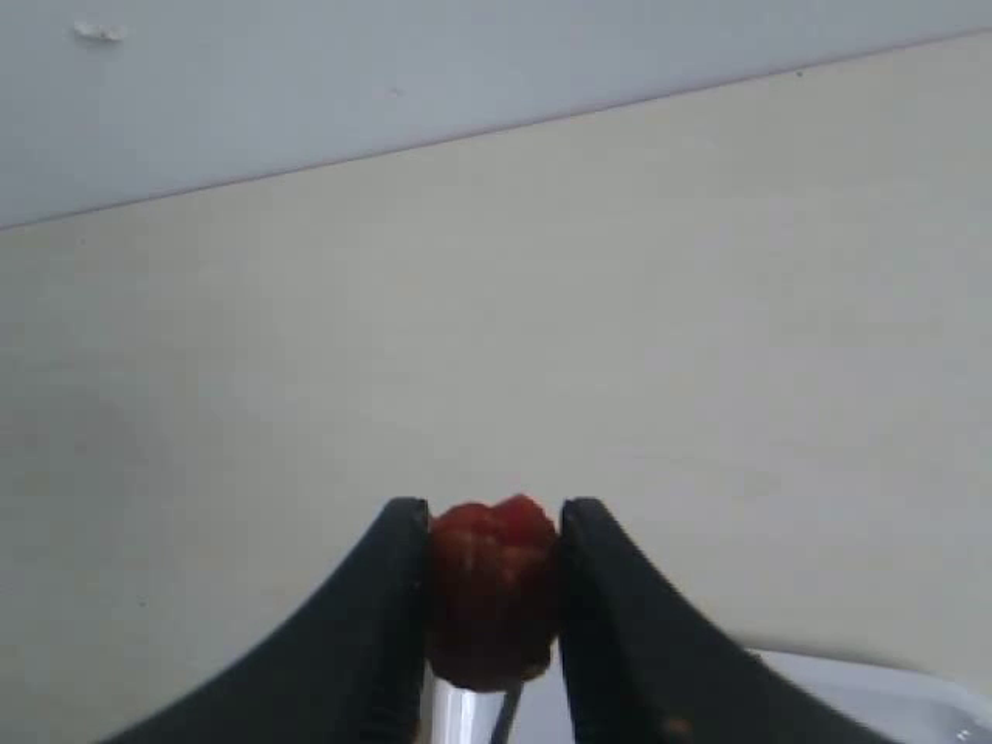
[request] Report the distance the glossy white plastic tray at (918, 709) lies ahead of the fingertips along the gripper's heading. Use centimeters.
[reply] 7.3 centimeters
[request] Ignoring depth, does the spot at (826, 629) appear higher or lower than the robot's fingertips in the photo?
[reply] Lower
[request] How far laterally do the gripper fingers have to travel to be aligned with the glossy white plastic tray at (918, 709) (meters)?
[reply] Right: 0.127 meters
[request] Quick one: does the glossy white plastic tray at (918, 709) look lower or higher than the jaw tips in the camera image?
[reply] Lower
